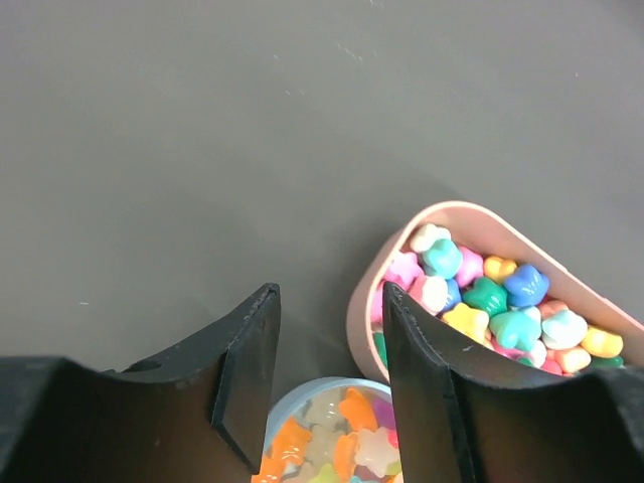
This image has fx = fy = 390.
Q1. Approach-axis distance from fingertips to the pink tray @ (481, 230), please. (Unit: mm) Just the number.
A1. 57

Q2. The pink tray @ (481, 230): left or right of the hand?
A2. right

